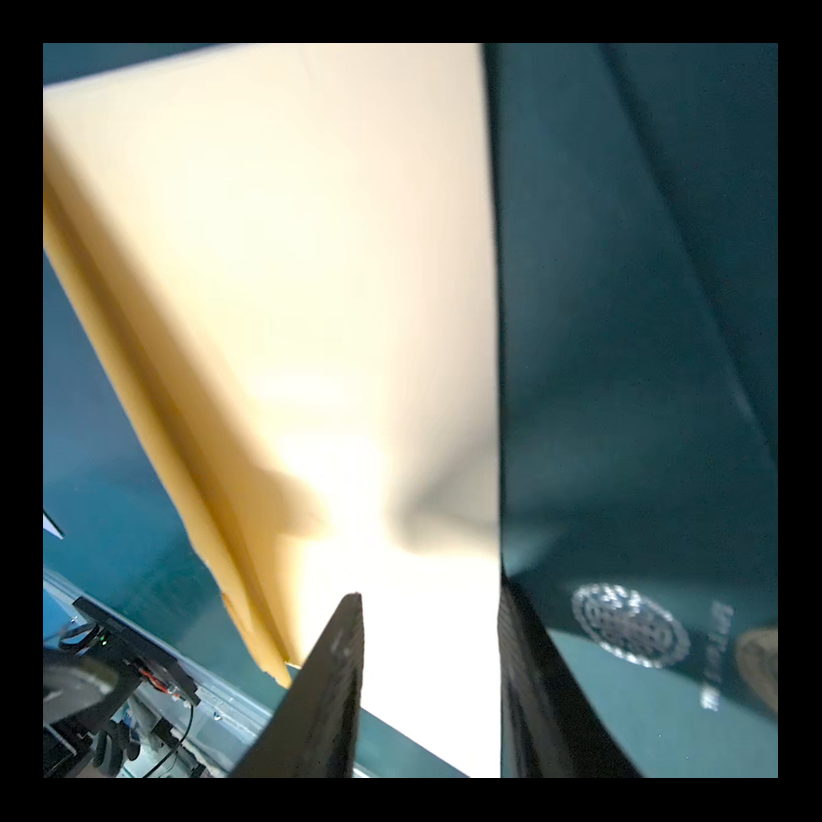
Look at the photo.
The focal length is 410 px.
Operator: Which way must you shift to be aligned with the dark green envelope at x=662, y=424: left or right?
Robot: right
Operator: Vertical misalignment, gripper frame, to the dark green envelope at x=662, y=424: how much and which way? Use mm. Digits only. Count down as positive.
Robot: -56
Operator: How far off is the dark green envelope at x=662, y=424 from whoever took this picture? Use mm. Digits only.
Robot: 60
